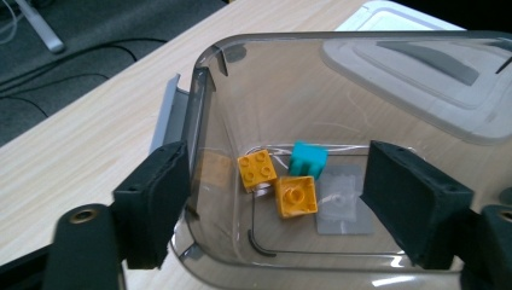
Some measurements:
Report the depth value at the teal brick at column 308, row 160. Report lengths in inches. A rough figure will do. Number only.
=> 9
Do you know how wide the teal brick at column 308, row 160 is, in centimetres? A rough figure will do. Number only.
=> 3
